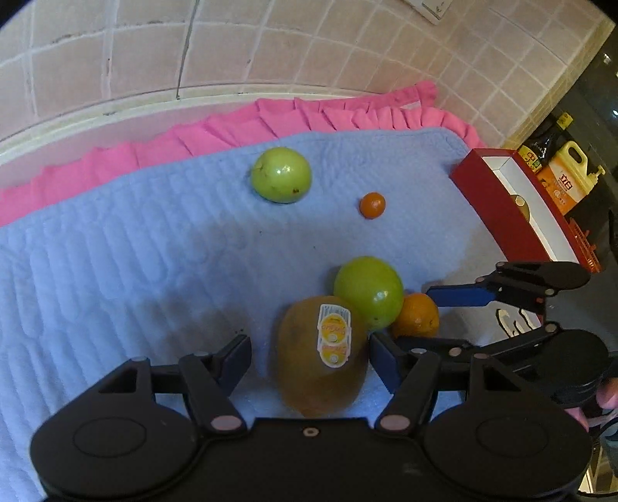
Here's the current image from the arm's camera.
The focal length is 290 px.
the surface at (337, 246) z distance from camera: 23.2 cm.
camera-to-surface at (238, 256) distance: 19.1 cm.
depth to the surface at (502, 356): 12.5 cm.
